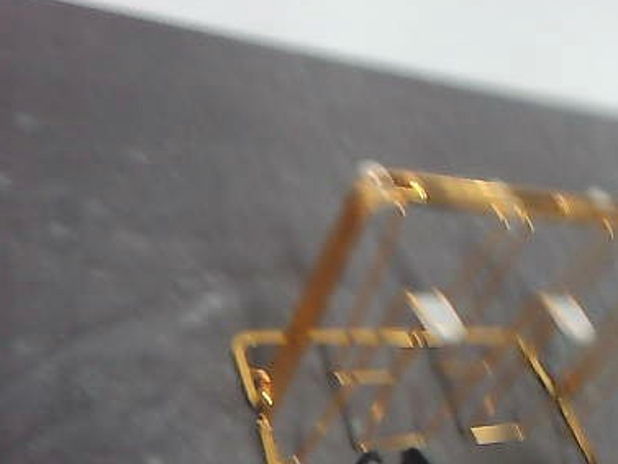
Measured from the camera, the farther of the surface at (590, 71) and the surface at (515, 461) is the surface at (590, 71).
The camera sees the surface at (61, 351) at a depth of 42.4 cm.
The vector from the surface at (590, 71) to the surface at (179, 151) has a length of 58.8 cm.
The distance between the lens and the surface at (161, 407) is 41.5 cm.
The straight-line distance between the surface at (161, 407) and the surface at (61, 351) is 6.3 cm.
